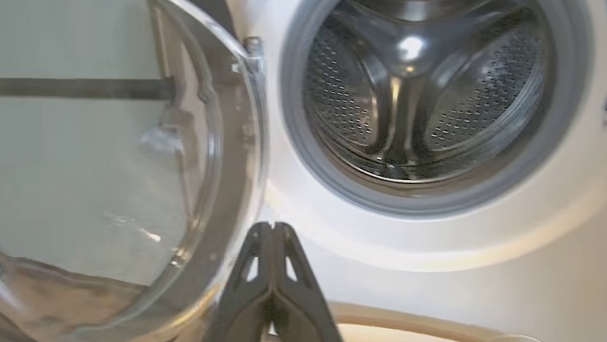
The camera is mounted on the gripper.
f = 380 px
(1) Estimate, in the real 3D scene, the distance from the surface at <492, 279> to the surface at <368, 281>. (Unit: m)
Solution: 0.169 m or so.
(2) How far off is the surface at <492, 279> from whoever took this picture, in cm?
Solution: Estimated at 52.8 cm.
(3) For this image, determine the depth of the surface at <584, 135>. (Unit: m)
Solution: That's 0.437 m.
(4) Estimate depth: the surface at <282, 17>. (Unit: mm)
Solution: It's about 451 mm away.
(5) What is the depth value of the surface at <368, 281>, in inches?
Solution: It's about 22.9 in away.
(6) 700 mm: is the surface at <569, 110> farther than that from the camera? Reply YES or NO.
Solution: NO.
